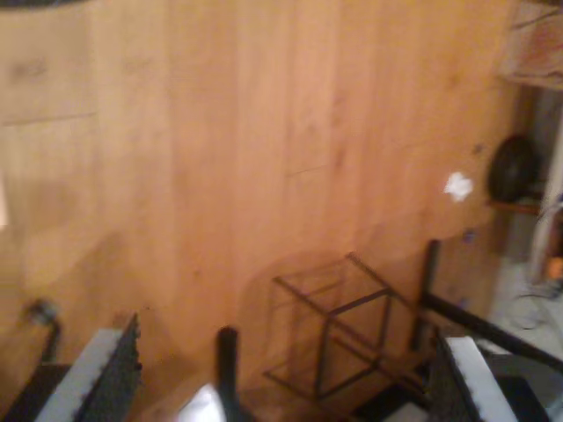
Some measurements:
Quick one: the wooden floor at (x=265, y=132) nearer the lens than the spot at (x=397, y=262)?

yes

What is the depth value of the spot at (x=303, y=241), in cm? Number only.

148.3

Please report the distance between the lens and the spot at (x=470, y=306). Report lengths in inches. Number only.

100.4

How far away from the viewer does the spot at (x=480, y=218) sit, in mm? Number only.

2266

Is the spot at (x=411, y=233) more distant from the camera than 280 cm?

no

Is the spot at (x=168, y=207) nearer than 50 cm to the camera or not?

no

